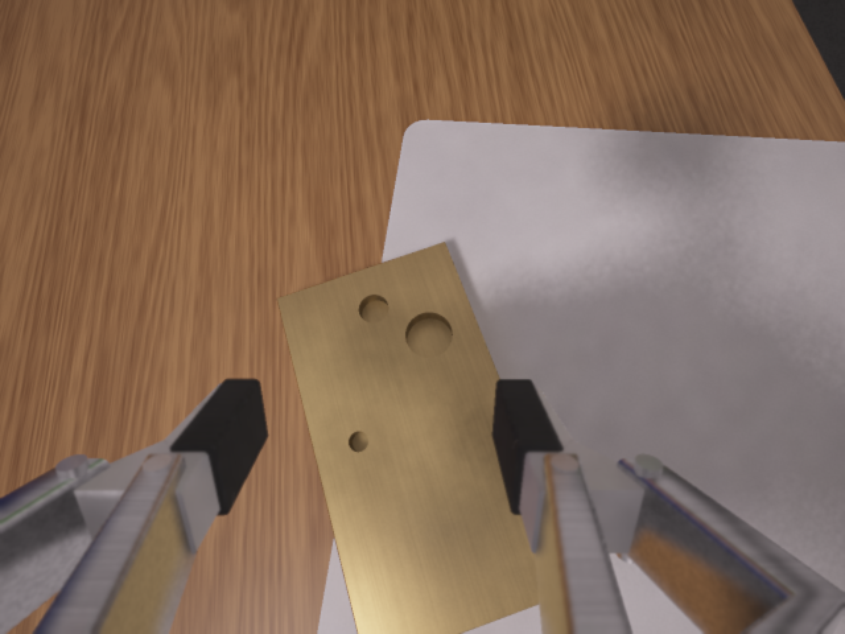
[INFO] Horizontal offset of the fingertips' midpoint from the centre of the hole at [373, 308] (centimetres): 4.9cm
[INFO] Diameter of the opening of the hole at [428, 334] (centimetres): 1.9cm
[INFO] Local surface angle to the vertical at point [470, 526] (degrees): 90°
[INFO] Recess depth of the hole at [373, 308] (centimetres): 0.7cm
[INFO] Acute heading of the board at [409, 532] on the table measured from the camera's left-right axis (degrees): 71°
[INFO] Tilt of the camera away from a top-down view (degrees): 19°
